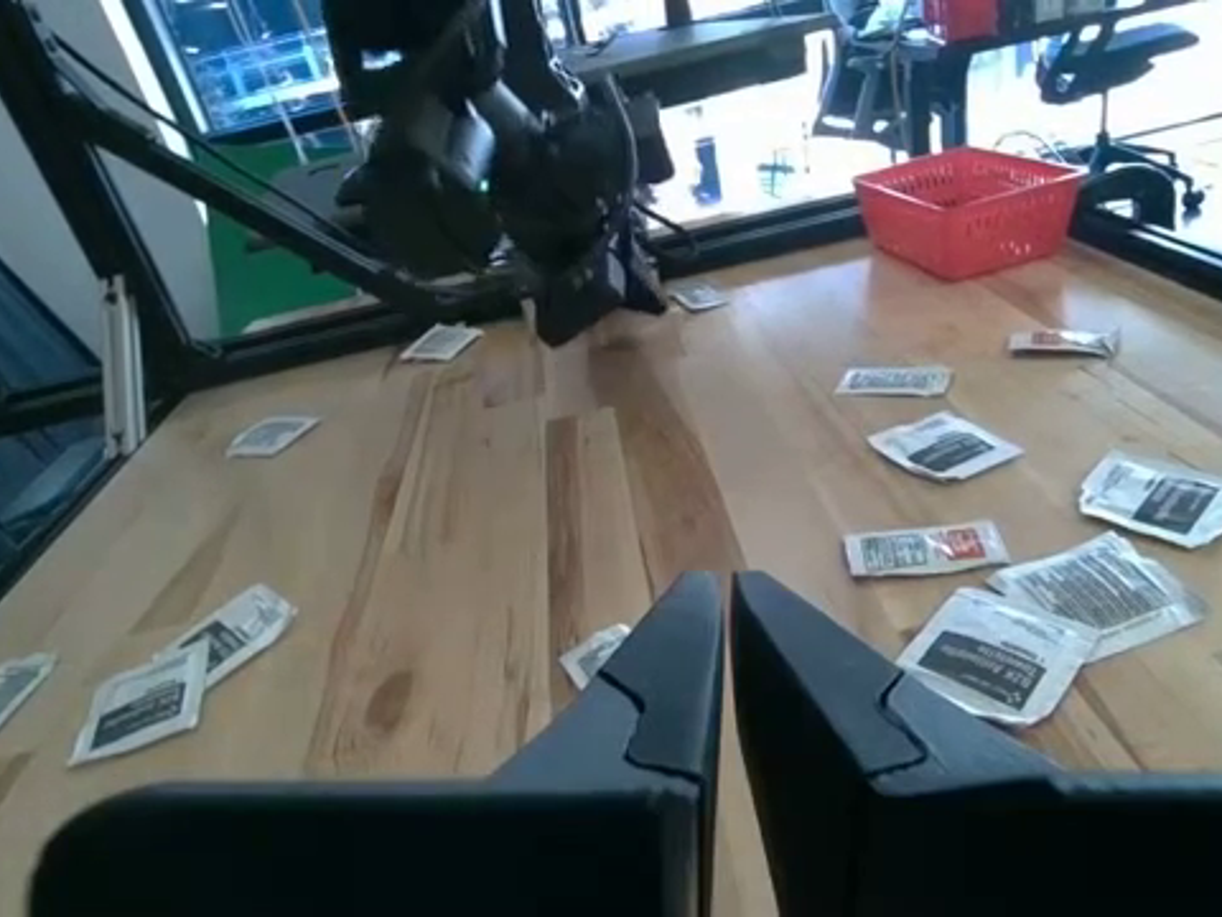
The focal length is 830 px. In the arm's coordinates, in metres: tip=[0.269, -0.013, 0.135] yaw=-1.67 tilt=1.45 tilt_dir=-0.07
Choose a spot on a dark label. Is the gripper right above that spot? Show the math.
Dark label: pixel (971, 661)
Going straight down, the gripper lands: below the image
Gap right in the image ≈ 0.068 m
Gap up in the image ≈ 0.131 m
Image right, in the arm's axes = (cos(yaw), sin(yaw)) = (cos(-1.67), sin(-1.67)) = (-0.099, -0.995)
Image up, in the arm's axes = (-sin(yaw), cos(yaw)) = (0.995, -0.099)
Move = gap right × image right + gap up × image up = 0.068 × (-0.099, -0.995) + 0.131 × (0.995, -0.099) = (0.124, -0.081) m
Goal = tip + move = (0.269, -0.013) + (0.124, -0.081) = (0.393, -0.094) m
Length of the move = √(0.124² + (-0.081)²) = 0.148 m
Lined up (within 0.02 m)? 0.148 ≥ 0.02, so no
